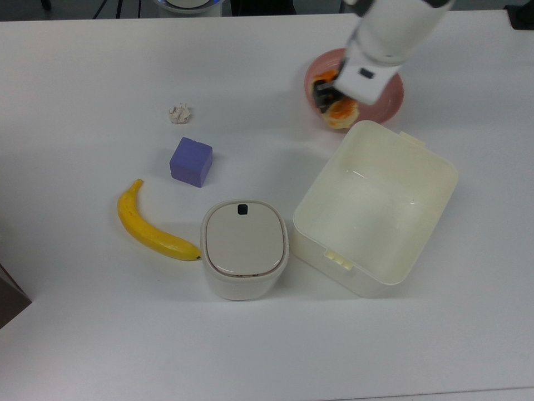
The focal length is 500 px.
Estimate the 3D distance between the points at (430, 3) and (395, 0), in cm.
3.9
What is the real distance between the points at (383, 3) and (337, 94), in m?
0.25
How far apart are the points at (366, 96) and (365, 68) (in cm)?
4.5
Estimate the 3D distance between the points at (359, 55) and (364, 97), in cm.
5.8
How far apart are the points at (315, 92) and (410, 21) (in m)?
0.25
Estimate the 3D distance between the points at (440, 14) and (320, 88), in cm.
24.0
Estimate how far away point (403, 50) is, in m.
0.66
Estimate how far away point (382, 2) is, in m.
0.61
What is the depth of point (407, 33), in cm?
61.8
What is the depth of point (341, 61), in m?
0.77
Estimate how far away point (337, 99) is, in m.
0.84
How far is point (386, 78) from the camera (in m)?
0.70
